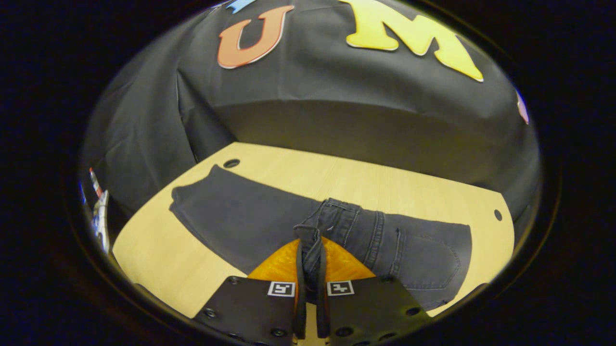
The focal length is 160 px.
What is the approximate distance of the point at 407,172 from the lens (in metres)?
0.368

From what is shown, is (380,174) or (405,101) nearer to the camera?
(405,101)

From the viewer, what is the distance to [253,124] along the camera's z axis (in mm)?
488

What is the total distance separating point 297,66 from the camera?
314 mm

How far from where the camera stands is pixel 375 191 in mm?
310

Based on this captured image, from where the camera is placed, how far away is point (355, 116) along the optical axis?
13.61 inches

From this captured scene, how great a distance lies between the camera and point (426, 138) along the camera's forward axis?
0.298 metres

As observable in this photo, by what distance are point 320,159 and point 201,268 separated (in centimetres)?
41.2

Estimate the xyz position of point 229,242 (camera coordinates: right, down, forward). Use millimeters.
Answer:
(-114, 108, 182)

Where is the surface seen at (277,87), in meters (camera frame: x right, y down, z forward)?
(-0.090, -0.292, 0.369)

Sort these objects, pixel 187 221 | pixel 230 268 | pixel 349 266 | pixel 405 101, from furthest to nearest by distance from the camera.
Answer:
pixel 405 101 > pixel 187 221 > pixel 230 268 > pixel 349 266

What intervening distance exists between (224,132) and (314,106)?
0.412 meters

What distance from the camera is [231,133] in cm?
55.5

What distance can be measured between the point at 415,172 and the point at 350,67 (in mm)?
362

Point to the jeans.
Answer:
[337,230]

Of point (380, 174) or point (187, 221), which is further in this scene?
point (380, 174)

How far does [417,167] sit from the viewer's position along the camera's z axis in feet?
1.192

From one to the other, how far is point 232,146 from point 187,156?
30.9cm
